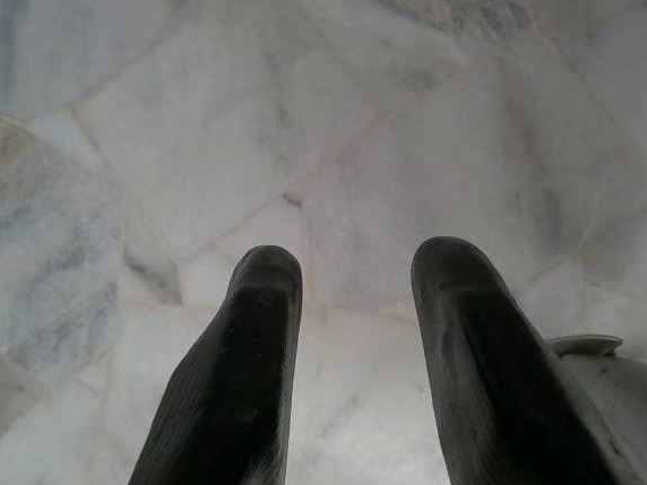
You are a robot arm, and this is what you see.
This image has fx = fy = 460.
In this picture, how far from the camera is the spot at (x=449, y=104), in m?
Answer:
It's about 0.670 m away.
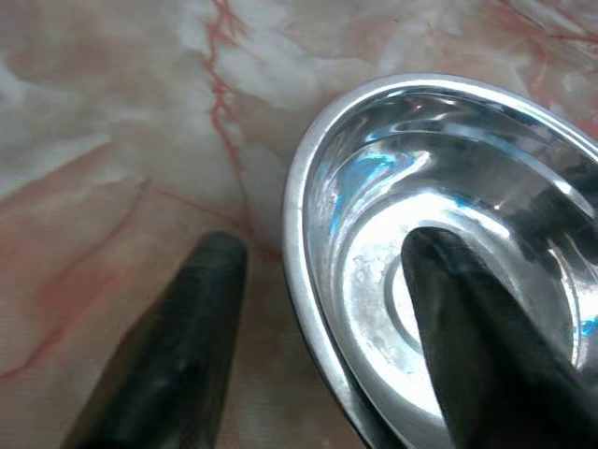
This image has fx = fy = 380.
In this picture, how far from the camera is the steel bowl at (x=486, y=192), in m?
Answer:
It's about 0.168 m away.
